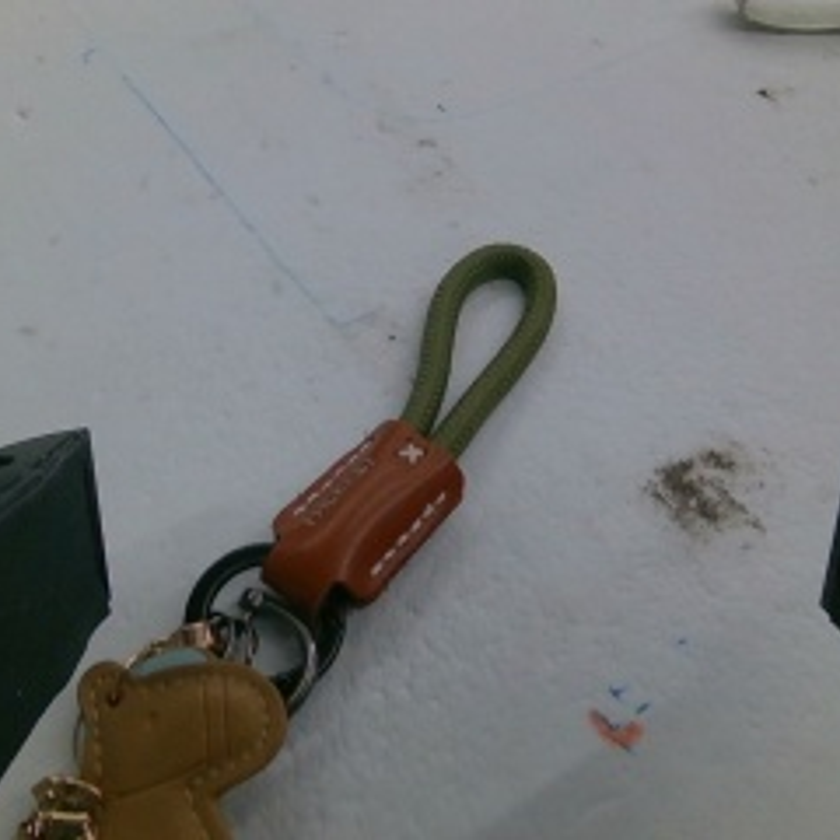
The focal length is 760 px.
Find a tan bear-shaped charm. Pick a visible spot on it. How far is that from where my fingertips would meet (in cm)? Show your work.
Where the fingertips would meet: at (453, 470), depth ~ 11.4 cm
Tan bear-shaped charm: at (183, 726), depth ~ 11.8 cm
Ahead = object depth - fingertip depth = 11.8 - 11.4 = 0.4 cm
Right of the fingertips ~ -4.2 cm
Down from the fingertips ~ 4.0 cm
Total distance = sqrt(ahead**2 + right**2 + down**2) = sqrt(0.4**2 + (-4.2)**2 + 4.0**2) = 5.8 cm
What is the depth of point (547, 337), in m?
0.19
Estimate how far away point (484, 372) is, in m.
0.17
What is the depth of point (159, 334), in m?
0.18
